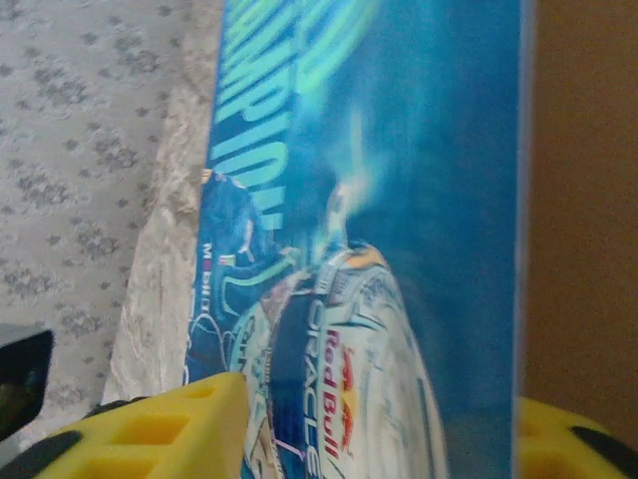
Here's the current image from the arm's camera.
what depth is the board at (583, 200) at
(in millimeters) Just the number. 104
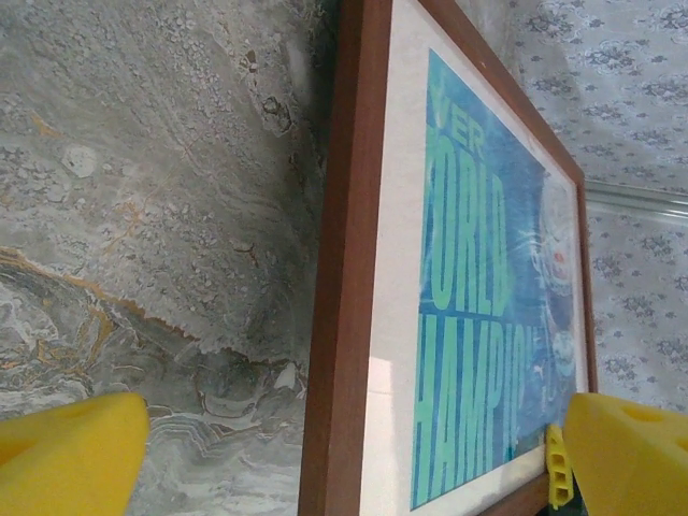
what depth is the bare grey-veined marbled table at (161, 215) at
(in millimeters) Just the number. 167
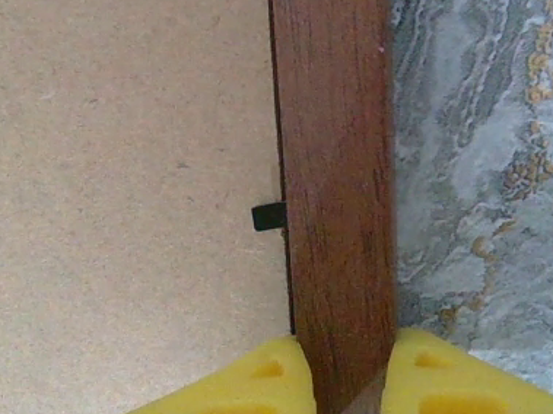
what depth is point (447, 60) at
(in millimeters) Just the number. 85
